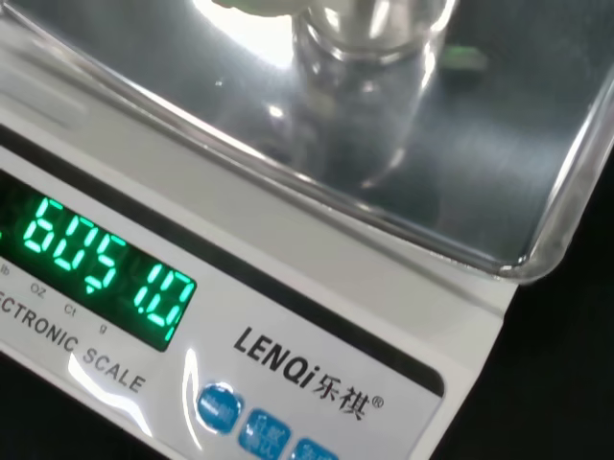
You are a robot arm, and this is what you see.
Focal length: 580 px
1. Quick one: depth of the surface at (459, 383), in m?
Somewhere near 0.161 m.
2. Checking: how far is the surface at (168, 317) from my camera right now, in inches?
That's 7.0 in.
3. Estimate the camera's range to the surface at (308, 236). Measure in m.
It's 0.173 m away.
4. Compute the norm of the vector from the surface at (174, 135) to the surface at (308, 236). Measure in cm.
approx 5.3 cm
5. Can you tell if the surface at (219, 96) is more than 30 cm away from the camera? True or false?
false
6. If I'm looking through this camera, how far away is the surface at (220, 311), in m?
I'd say 0.175 m.
